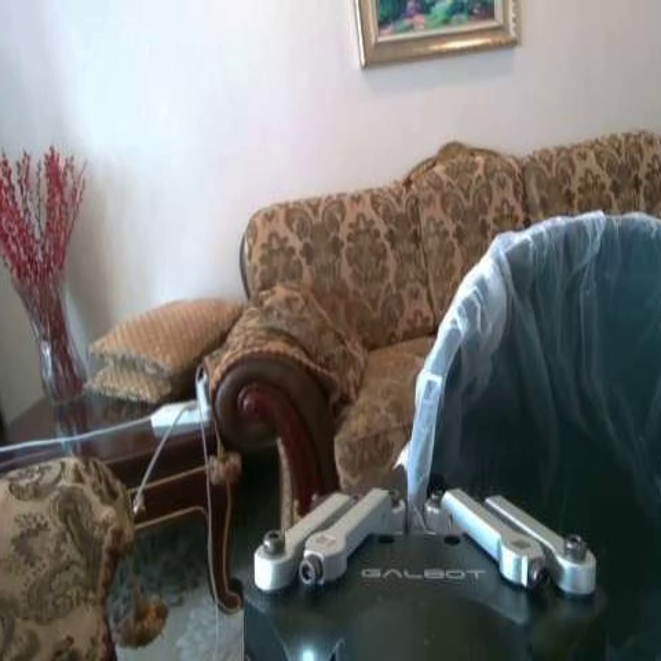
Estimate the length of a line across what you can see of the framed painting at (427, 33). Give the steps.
Real size ≈ 81.2 cm
Edges: (358, 33), (517, 33)
Apparent size = 517 - 358 = 159 px
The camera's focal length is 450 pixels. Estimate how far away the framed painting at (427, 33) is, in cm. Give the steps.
Distance from the camera = focal length · real size / apparent size = 450 · 81.2 / 159 = 229.8 cm
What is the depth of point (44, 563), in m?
0.73
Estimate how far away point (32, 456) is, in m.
1.41
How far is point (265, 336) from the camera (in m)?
1.39
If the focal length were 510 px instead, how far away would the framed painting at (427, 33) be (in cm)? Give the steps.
Distance from the camera = focal length · real size / apparent size = 510 · 81.2 / 159 = 260.5 cm
